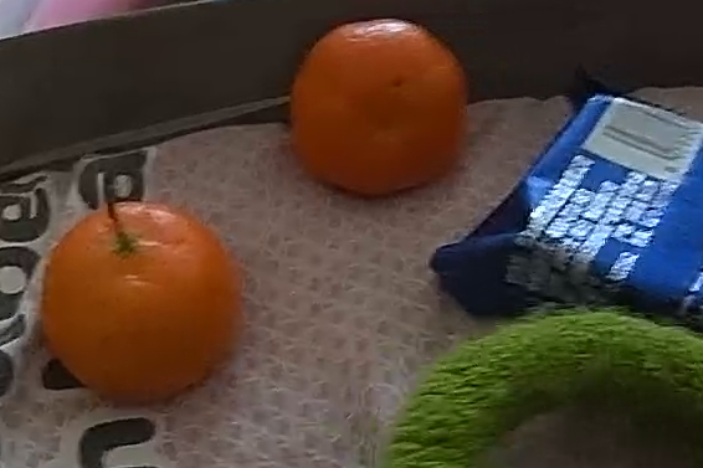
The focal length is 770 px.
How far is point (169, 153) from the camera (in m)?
0.168
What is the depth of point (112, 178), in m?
0.158
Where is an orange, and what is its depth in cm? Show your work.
Location: (376, 99)
Endpoints: (290, 108), (466, 108)
Size in the image = 466 - 290 = 176 px
Actual size ≈ 3.8 cm
Distance from the camera = focal length · actual size / size in the image = 770 · 3.8 / 176 = 16.6 cm
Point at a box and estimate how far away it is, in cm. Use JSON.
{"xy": [37, 88], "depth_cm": 15.9}
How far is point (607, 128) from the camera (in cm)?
15.4
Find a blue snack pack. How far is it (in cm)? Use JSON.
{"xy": [658, 212], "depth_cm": 14.1}
